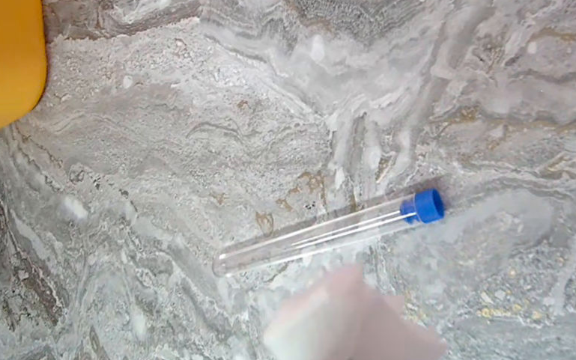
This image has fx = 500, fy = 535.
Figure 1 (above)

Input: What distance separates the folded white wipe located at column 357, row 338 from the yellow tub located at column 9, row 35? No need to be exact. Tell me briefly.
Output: Roughly 17 in in a straight line.
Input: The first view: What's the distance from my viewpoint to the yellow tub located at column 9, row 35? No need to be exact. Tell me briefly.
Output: Its depth is about 17 in.
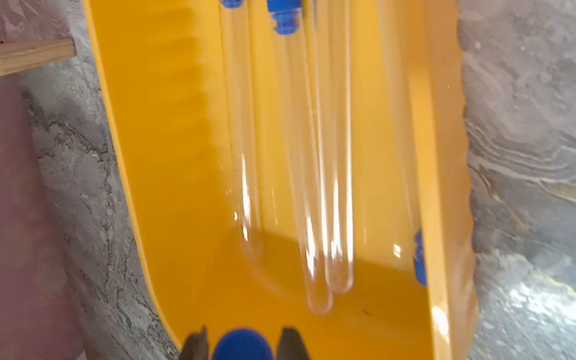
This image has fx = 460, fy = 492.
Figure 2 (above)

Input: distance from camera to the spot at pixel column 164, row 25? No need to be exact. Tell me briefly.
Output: I'd estimate 9 in.
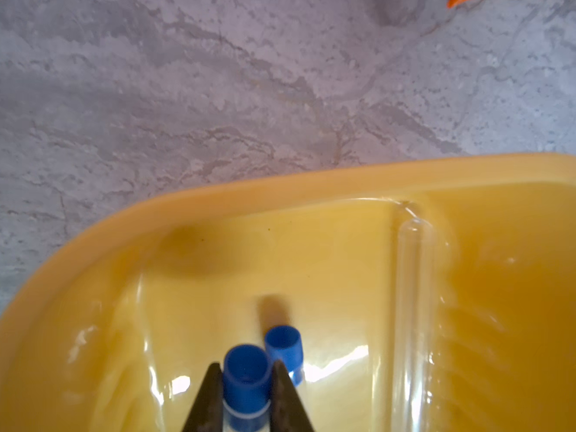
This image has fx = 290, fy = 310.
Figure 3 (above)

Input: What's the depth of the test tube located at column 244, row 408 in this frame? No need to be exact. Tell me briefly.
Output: Estimated at 3 in.
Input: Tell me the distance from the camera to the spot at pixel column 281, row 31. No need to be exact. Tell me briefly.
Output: Around 4 in.
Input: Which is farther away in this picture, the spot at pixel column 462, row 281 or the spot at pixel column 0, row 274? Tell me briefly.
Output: It would be the spot at pixel column 462, row 281.
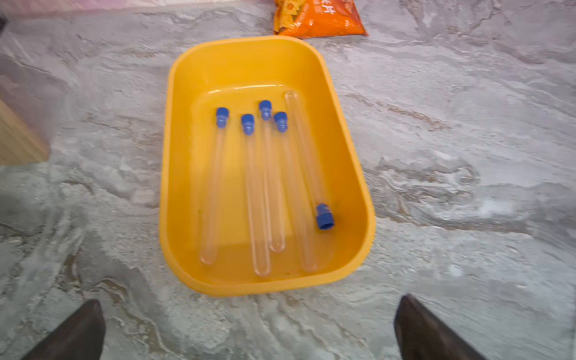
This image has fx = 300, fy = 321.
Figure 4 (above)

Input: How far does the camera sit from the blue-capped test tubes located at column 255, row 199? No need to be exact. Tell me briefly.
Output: It's roughly 12 in from the lens.
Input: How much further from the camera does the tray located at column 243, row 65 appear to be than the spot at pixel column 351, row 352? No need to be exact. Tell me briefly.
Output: Estimated 3 in.
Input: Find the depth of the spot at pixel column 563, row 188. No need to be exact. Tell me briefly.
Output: Maybe 14 in.
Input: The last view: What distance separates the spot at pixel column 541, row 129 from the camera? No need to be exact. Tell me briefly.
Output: Its depth is about 15 in.
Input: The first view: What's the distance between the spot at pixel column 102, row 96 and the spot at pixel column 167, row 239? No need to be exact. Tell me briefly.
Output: 5 in
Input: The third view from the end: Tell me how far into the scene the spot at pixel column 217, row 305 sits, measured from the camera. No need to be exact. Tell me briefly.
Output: Roughly 11 in from the viewpoint.
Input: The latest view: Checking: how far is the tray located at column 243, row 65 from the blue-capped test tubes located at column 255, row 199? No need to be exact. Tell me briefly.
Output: My estimate is 6 in.
